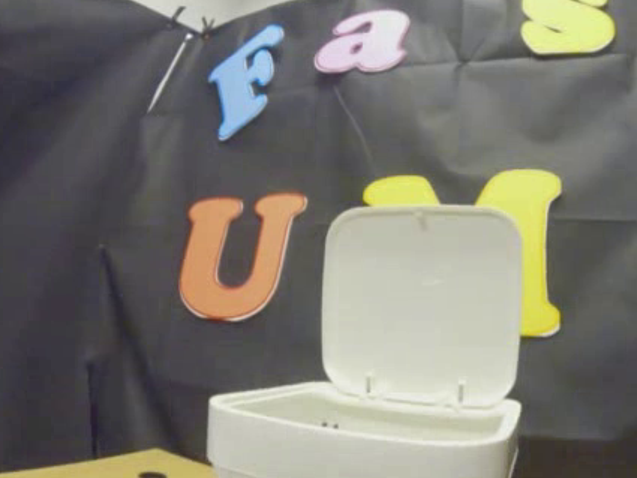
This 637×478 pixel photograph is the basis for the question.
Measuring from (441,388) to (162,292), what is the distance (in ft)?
2.830

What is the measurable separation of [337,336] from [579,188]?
492 mm

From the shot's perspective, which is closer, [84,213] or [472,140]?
[472,140]

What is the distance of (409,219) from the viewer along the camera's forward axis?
0.444 metres

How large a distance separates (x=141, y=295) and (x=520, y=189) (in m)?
0.907

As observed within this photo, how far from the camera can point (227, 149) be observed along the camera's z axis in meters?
1.162

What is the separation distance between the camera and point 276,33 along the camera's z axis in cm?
123.5

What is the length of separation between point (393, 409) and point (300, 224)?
605 mm

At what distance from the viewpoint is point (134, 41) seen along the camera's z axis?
137.4 cm

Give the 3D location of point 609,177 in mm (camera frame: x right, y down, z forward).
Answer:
(452, -126, 655)

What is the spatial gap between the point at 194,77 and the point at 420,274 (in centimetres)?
122.5

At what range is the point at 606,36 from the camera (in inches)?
28.56

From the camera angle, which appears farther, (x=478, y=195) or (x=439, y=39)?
(x=439, y=39)

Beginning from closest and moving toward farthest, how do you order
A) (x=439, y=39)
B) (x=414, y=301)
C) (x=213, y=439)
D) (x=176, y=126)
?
(x=213, y=439) < (x=414, y=301) < (x=439, y=39) < (x=176, y=126)

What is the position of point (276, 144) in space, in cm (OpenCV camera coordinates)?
(-10.3, -24.3, 107.3)

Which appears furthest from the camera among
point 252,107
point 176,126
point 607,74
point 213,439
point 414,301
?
point 176,126

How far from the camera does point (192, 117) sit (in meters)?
1.294

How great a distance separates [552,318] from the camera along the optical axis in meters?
0.642

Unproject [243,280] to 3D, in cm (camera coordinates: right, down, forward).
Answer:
(-15.8, 9.5, 98.8)

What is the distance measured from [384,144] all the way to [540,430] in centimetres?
64.8

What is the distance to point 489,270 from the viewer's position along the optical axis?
399mm

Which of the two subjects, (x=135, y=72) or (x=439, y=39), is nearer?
(x=439, y=39)

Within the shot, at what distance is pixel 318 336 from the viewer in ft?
2.818
